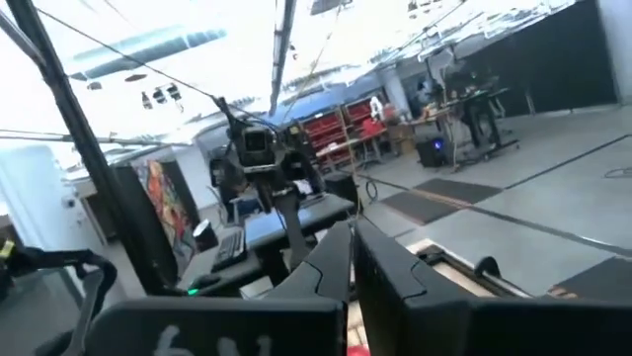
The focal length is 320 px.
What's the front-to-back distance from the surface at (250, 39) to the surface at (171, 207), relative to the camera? 0.82 m
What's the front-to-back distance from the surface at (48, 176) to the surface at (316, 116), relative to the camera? 1.25 m
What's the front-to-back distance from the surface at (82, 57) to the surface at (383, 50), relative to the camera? 1.17 m
